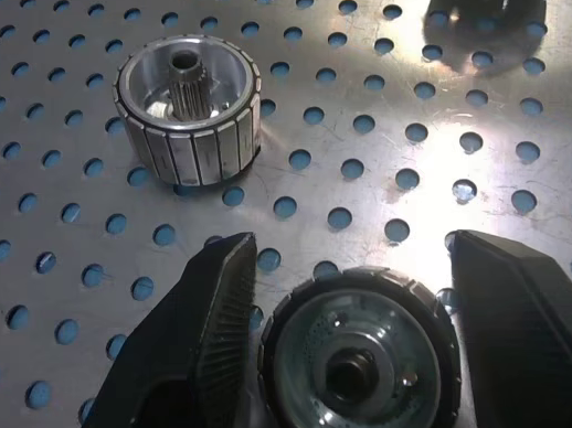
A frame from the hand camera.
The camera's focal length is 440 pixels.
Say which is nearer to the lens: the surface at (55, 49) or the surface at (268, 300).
The surface at (268, 300)
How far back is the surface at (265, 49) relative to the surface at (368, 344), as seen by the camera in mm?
Around 68 millimetres
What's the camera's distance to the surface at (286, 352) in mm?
Around 83 millimetres
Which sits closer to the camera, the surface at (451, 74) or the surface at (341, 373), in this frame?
The surface at (341, 373)
